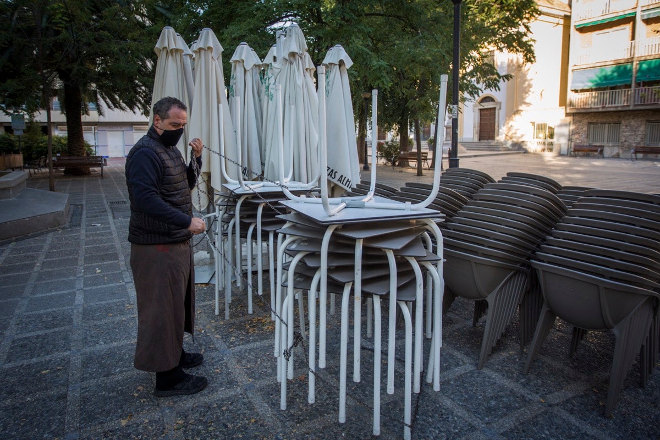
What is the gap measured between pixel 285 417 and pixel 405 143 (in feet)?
66.5

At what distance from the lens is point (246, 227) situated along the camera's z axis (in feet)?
13.8

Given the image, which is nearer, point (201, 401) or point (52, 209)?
point (201, 401)

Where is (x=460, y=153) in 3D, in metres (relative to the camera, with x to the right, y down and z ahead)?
(8.38, -4.31, 31.11)

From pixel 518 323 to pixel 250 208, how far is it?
239 centimetres

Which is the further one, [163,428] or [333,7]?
[333,7]

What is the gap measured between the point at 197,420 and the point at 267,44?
905 cm

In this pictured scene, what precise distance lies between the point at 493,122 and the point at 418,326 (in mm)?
35671

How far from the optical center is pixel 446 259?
3350 mm

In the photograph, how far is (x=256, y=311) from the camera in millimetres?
4250

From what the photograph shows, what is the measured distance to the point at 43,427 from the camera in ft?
8.47

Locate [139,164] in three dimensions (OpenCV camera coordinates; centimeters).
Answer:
(-105, -30, 266)

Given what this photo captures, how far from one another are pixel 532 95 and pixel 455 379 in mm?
33623

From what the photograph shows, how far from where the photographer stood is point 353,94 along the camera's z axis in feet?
56.4

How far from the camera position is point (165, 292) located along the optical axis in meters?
2.84

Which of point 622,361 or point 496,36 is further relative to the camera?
point 496,36

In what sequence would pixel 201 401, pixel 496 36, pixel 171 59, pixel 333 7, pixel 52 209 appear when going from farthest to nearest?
pixel 496 36 → pixel 333 7 → pixel 52 209 → pixel 171 59 → pixel 201 401

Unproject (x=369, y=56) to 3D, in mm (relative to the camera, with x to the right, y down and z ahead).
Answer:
(830, -3405, 10047)

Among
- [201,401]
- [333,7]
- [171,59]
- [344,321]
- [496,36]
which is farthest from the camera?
[496,36]

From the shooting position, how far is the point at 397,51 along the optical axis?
11969 mm

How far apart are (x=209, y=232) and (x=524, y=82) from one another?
106 feet

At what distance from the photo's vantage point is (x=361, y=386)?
298cm

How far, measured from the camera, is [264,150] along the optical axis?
547 cm
